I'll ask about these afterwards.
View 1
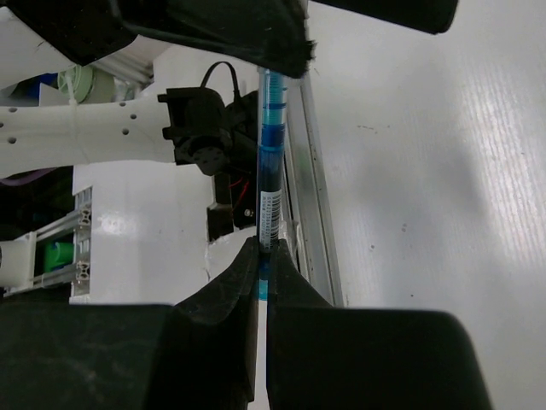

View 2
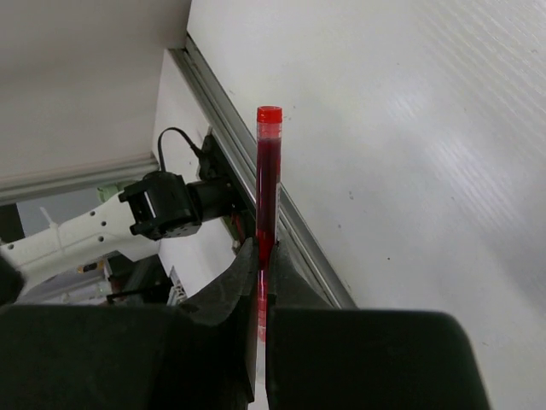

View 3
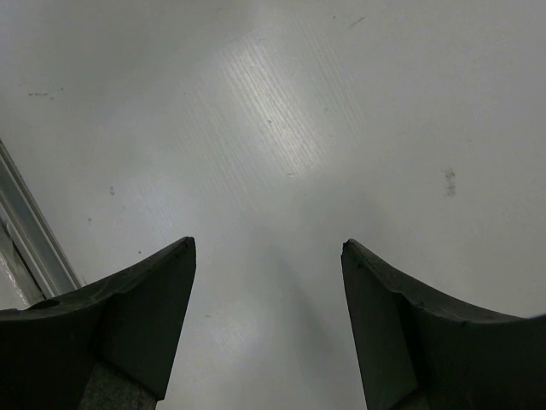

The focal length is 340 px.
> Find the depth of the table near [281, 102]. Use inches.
12.8 inches.
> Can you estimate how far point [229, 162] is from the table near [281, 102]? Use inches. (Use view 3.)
3.1 inches.
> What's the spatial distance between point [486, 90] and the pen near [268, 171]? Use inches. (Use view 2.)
6.9 inches.
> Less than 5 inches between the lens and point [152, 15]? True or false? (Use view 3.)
False.
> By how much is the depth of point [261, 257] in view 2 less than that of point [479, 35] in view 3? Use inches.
7.1 inches.
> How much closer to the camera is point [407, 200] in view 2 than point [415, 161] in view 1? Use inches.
3.1 inches.
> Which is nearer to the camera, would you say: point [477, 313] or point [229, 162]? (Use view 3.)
Point [477, 313].
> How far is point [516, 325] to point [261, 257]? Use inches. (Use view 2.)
8.5 inches.
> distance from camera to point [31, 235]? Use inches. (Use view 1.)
33.4 inches.
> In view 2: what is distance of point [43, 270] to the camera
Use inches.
15.6 inches.
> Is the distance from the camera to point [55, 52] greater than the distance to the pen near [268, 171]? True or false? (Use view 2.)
True.
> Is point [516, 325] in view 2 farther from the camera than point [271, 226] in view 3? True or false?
False.
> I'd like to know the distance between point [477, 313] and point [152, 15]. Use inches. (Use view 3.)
14.7 inches.
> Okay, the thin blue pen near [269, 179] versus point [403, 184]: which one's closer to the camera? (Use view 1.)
The thin blue pen near [269, 179].
